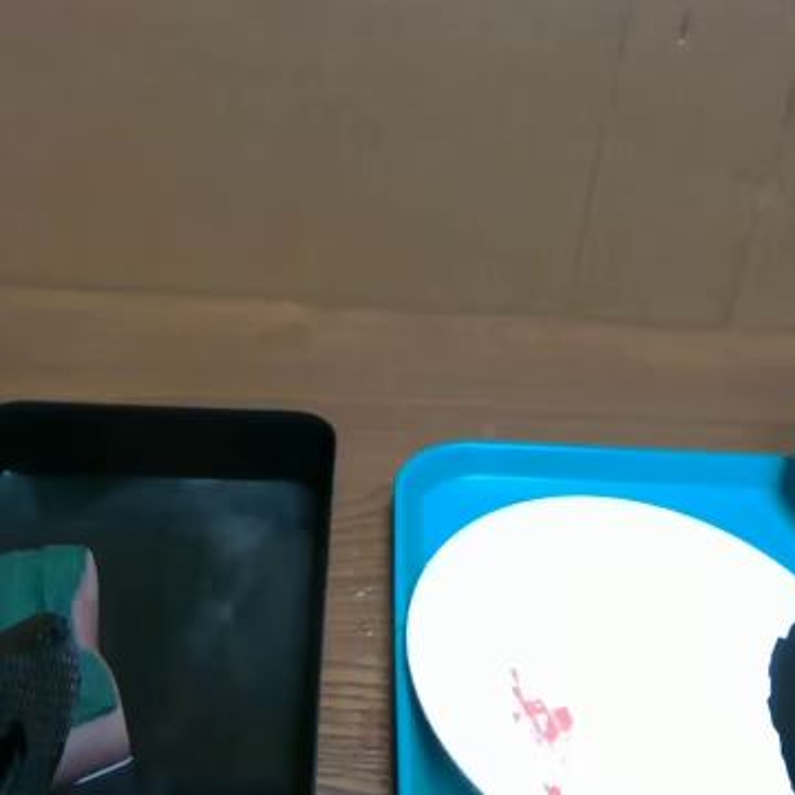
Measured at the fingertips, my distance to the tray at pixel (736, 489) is 370 mm.
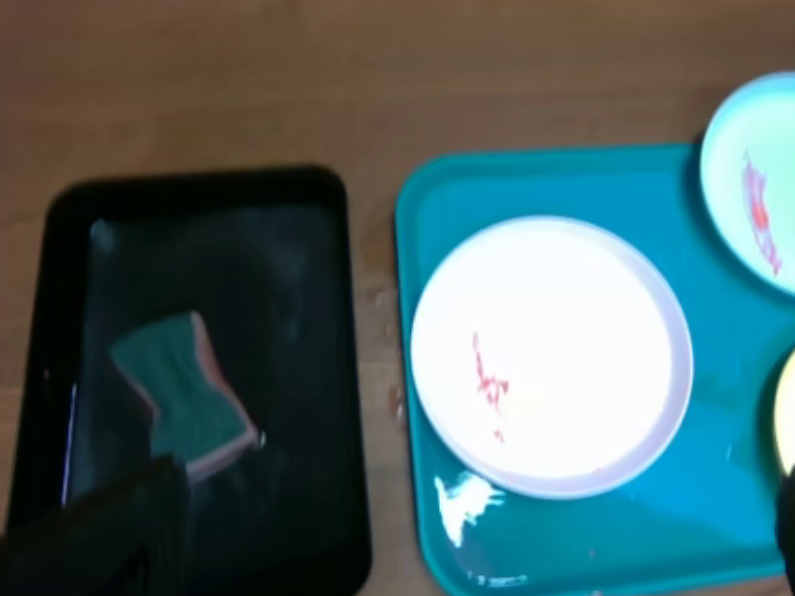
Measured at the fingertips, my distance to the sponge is 323 mm.
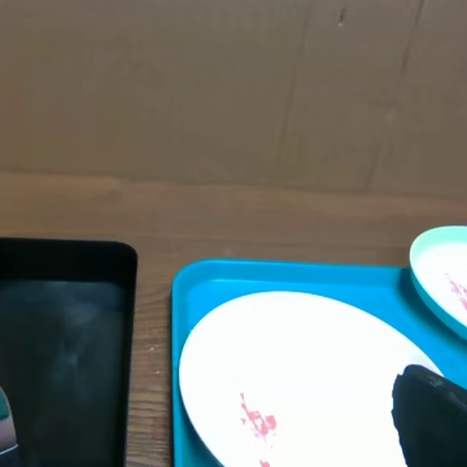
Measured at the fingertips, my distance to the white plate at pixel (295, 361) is 246 mm.
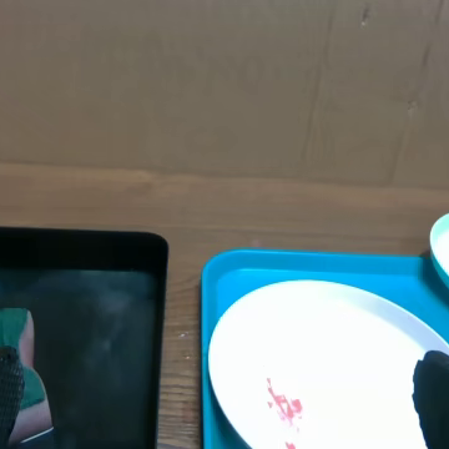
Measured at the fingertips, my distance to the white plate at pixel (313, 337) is 249 mm.
